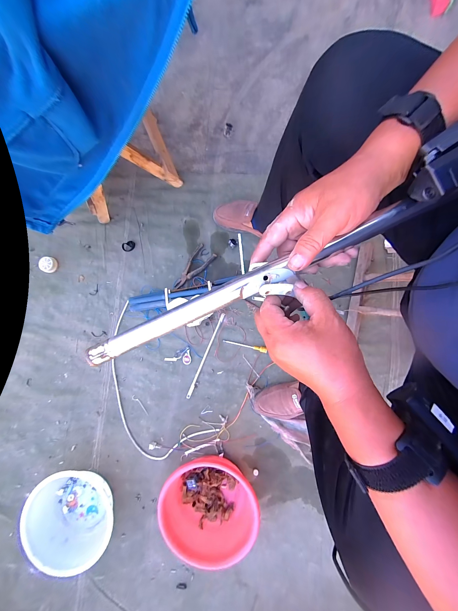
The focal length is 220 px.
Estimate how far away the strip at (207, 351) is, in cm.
69.9
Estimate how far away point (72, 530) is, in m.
0.584
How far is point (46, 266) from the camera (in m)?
0.706
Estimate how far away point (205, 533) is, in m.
0.564
